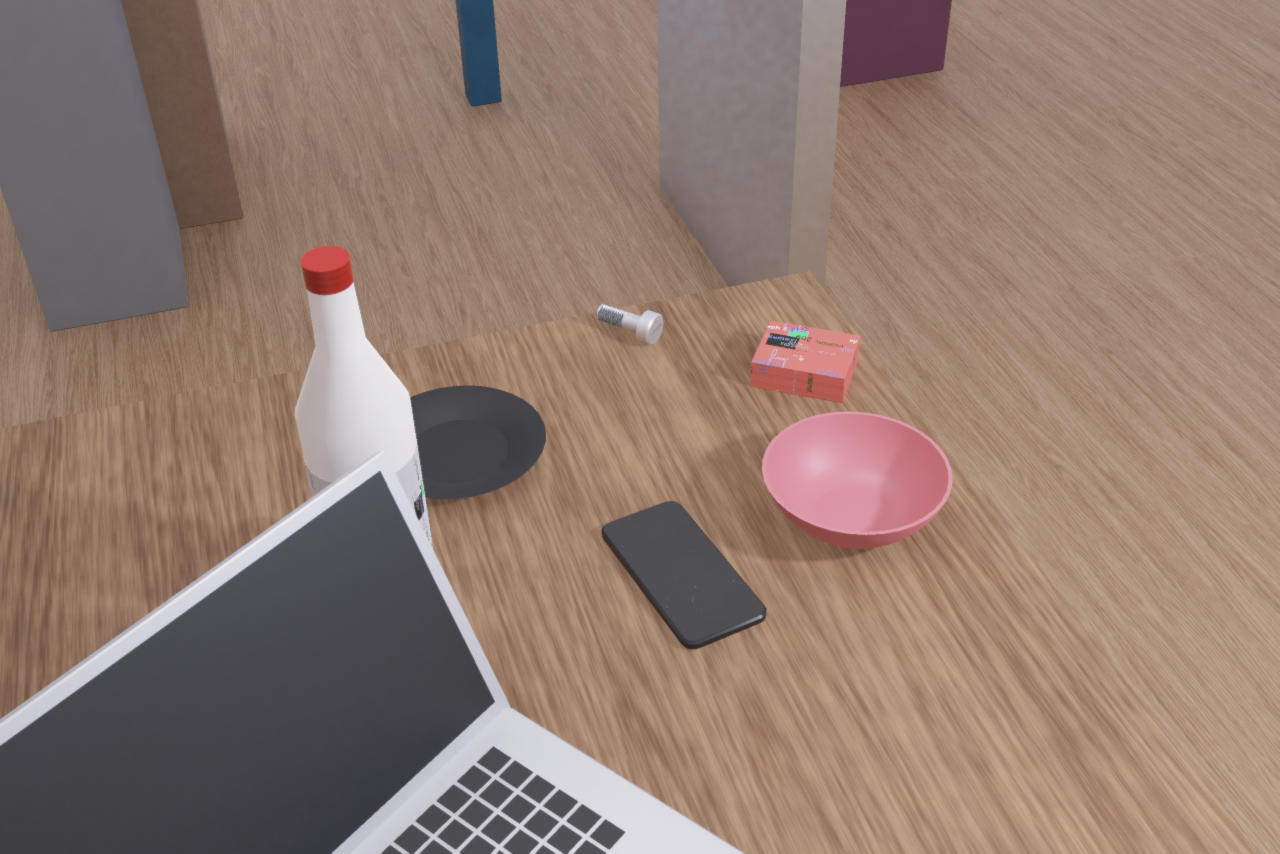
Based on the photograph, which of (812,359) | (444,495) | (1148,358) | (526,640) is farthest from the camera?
(1148,358)

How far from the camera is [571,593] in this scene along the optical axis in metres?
1.061

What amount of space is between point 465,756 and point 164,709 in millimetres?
215

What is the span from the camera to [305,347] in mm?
2580

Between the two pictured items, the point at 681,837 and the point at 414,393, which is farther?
the point at 414,393

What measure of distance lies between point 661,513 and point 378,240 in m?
1.888

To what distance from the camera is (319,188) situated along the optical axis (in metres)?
3.039

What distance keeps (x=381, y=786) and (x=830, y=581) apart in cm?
37.0

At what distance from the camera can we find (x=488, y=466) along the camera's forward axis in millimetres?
1171

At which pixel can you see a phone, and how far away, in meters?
(683,575), 1.062 meters

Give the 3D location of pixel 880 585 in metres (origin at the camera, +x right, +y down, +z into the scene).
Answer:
(0.180, 0.119, 1.061)

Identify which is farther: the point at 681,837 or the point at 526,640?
the point at 526,640

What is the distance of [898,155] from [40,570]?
7.772 feet

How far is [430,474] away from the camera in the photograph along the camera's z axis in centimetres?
116.5

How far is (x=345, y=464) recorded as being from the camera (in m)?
0.923

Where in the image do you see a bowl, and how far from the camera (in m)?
[856, 478], 1.149 m

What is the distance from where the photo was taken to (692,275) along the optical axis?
2.743 m

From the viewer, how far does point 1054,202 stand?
293.4 centimetres

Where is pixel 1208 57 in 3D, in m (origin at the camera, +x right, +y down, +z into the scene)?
(1.391, -0.904, 3.463)
